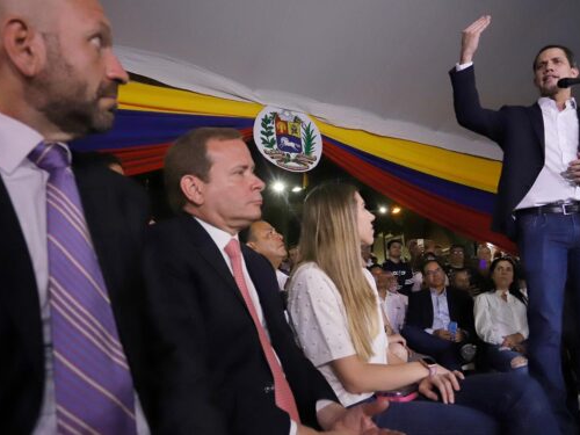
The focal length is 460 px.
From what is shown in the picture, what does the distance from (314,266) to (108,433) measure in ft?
3.08

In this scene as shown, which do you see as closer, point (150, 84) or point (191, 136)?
point (191, 136)

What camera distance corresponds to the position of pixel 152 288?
2.92 ft

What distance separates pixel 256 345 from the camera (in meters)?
1.15

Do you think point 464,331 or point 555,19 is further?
point 464,331

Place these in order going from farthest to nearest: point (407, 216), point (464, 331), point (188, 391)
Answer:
point (407, 216), point (464, 331), point (188, 391)

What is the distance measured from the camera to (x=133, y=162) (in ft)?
9.77

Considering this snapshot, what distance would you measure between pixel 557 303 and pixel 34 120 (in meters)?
2.02

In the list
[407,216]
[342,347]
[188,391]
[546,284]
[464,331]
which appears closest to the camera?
[188,391]

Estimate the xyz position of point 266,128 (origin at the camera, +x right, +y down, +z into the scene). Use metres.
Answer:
(-0.19, -0.70, 3.60)

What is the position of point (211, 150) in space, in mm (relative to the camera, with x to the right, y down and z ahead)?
(-257, -220, 1494)

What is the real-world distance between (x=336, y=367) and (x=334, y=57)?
106 inches

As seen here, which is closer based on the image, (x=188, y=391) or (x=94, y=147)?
(x=188, y=391)

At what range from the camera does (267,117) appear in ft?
11.9

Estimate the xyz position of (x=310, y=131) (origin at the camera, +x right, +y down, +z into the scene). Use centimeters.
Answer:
(16, -71, 386)

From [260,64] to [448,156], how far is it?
7.59 feet

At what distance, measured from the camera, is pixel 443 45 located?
355cm

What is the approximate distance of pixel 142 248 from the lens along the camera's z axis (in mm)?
908

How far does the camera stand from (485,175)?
16.3ft

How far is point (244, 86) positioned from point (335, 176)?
15.8ft

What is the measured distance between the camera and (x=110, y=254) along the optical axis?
0.82 m

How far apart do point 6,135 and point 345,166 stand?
11.3 feet

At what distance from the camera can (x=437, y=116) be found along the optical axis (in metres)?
4.54
